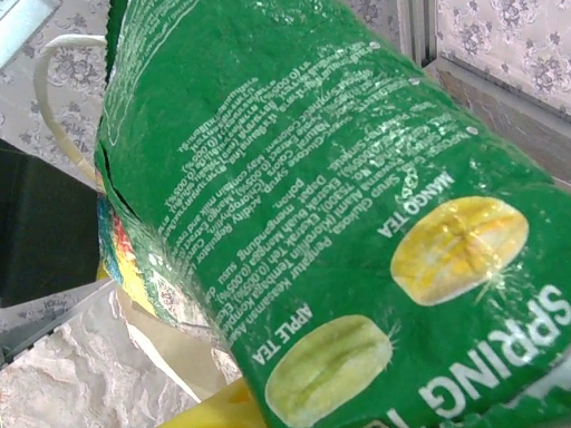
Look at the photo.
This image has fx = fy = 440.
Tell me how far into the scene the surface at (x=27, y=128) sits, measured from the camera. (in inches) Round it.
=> Its depth is about 18 inches.
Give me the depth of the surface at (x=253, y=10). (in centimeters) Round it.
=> Somewhere near 8 centimeters.
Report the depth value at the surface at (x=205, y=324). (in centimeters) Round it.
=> It's about 10 centimeters away.
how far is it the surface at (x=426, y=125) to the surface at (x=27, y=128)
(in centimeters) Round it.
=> My estimate is 48 centimeters.
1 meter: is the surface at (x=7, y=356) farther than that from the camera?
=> No
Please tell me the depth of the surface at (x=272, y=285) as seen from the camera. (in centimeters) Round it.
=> Looks like 6 centimeters.
